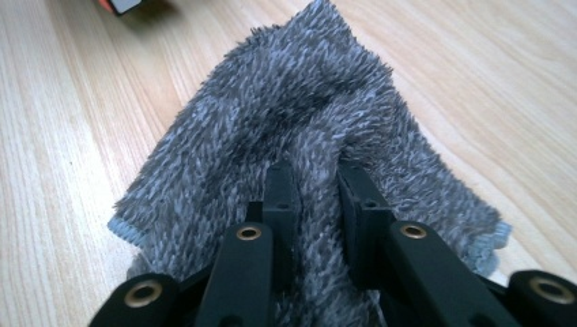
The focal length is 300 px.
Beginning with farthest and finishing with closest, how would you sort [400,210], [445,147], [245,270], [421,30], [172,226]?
[421,30]
[445,147]
[400,210]
[172,226]
[245,270]

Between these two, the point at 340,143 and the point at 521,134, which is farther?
the point at 521,134

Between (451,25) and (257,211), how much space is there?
205 mm

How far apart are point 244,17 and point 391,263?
18.7 cm

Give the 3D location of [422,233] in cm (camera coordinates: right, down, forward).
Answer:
(3.1, 1.6, 6.8)

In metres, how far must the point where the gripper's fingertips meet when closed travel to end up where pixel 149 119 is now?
0.099

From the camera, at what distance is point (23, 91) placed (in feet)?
0.529

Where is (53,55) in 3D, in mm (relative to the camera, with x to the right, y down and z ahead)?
(-140, -64, 175)

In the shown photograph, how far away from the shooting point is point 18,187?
136mm

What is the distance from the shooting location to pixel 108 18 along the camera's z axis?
19.2cm

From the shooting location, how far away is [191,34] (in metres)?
0.189

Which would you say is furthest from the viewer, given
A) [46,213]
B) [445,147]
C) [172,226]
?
[445,147]

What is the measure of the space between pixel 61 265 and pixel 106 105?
3.27 inches

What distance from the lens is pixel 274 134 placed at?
0.098m

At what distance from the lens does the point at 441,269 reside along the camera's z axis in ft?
0.184

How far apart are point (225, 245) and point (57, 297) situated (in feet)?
0.330

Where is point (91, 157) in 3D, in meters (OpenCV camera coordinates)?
(-0.097, -0.003, 0.145)

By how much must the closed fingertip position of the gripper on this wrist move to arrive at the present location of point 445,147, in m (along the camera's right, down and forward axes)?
(0.076, -0.015, 0.046)

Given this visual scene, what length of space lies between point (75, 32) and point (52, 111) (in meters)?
0.062

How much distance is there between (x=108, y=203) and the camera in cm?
13.5

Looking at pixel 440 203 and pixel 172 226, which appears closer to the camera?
pixel 172 226

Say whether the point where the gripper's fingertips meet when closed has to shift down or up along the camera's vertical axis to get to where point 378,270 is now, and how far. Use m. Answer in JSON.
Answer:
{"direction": "down", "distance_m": 0.020}

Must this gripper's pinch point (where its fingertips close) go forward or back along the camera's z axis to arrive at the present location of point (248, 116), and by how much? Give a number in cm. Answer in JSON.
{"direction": "back", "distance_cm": 2.0}

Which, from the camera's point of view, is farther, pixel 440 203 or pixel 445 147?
pixel 445 147

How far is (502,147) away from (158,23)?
0.724 ft

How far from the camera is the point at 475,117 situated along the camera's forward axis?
0.169 meters

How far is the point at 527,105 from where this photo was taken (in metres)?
0.176
